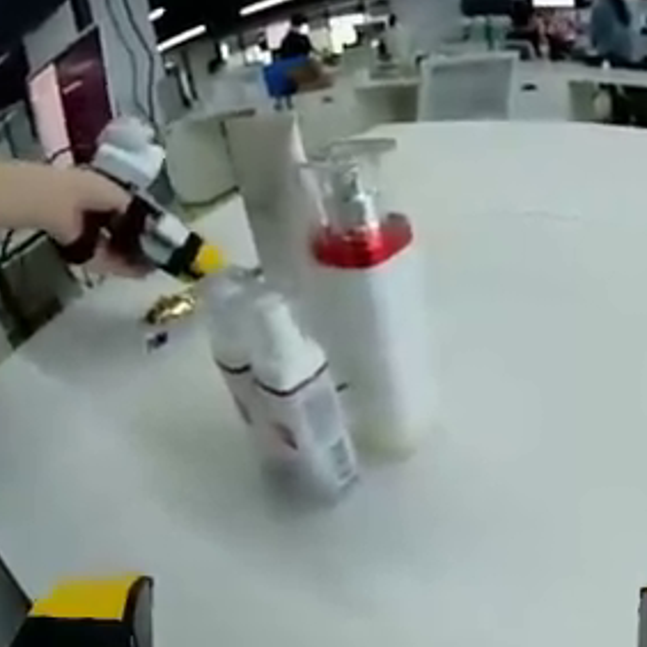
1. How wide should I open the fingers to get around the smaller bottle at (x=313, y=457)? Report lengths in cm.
3.5 centimetres
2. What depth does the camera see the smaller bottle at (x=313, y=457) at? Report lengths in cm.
22.9 centimetres
